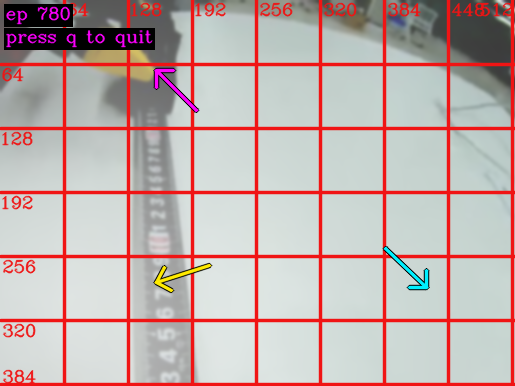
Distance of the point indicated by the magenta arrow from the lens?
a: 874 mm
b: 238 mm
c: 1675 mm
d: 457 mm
b: 238 mm
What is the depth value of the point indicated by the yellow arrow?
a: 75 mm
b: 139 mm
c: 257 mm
b: 139 mm
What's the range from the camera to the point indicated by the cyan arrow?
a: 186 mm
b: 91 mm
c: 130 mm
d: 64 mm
a: 186 mm
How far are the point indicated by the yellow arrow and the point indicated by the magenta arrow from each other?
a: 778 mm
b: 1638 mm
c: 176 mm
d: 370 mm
c: 176 mm
